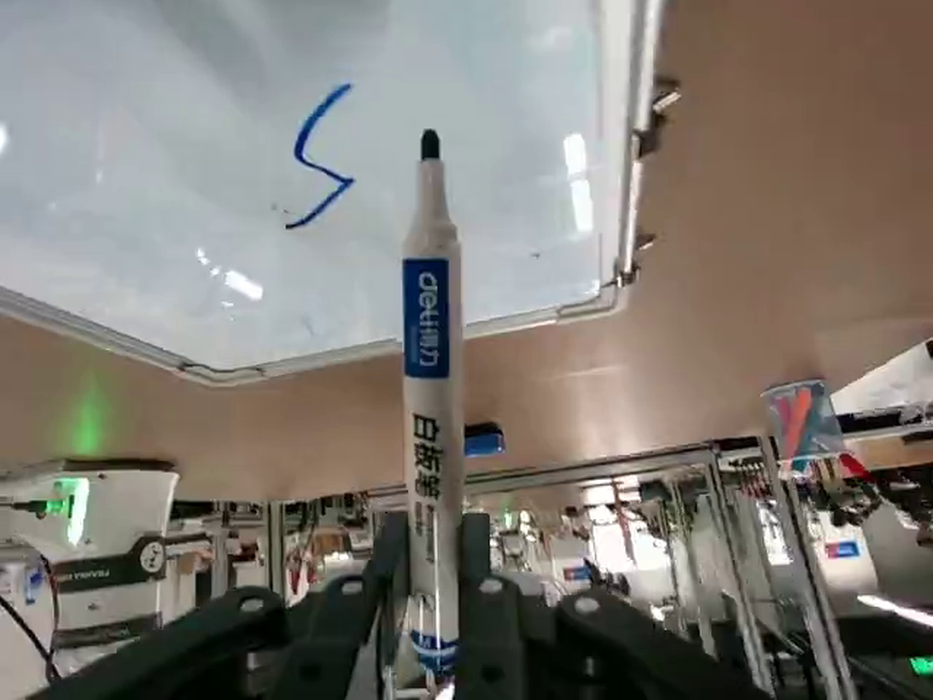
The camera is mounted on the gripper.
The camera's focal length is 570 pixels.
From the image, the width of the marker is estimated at 1.4 cm.
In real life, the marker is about 13.0 cm long.
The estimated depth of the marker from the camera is 13.0 cm.
